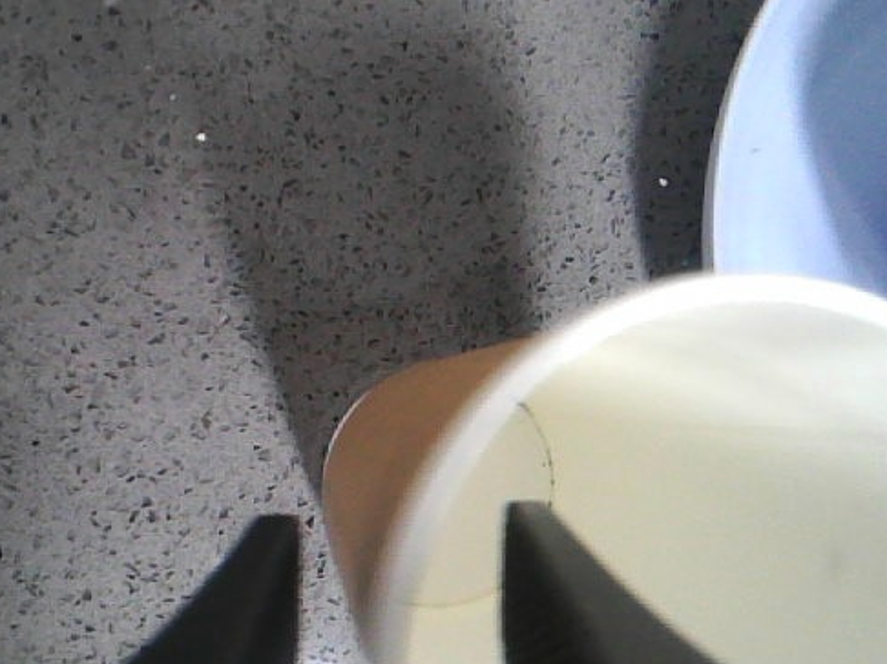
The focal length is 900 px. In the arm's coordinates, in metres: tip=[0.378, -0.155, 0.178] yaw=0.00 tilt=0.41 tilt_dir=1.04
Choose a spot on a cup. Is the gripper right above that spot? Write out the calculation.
Cup: pixel (769, 447)
Where the gripper would land: (381, 540)
Error right in the image ≈ 0.061 m
Error up in the image ≈ 0.013 m
Image right, in the arm's axes = (cos(yaw), sin(yaw)) = (cos(0.00), sin(0.00)) = (1.000, 0.000)
Image up, in the arm's axes = (-sin(yaw), cos(yaw)) = (0.000, 1.000)
Move = error right × image right + error up × image up = 0.061 × (1.000, 0.000) + 0.013 × (0.000, 1.000) = (0.061, 0.013) m
New position = tip + move = (0.378, -0.155) + (0.061, 0.013) = (0.439, -0.142) m
Distance to move = √(0.061² + 0.013²) = 0.062 m
Lined up (within 0.02 m)? 0.062 ≥ 0.02, so no
